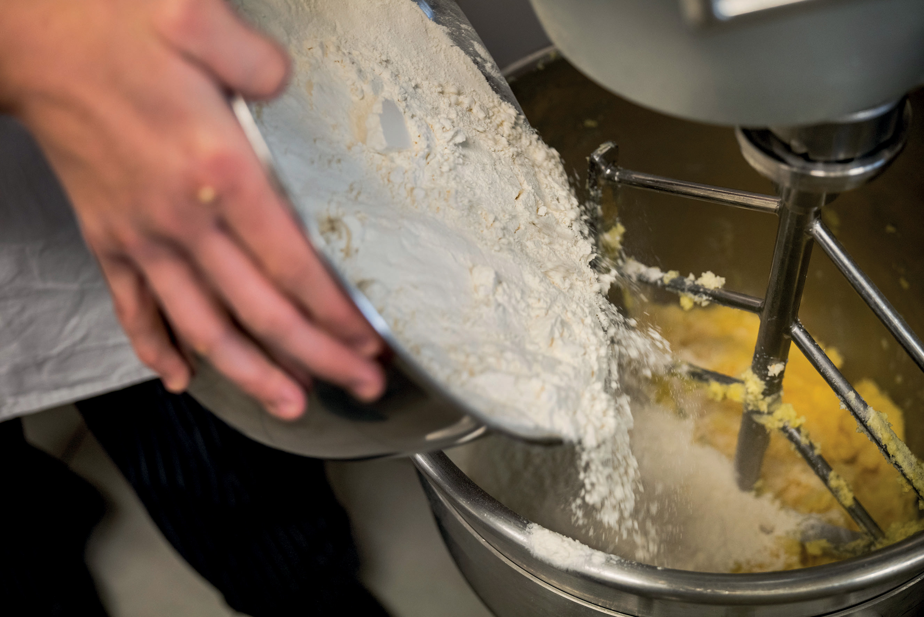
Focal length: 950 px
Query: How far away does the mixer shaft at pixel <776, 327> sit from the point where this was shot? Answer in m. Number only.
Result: 0.741
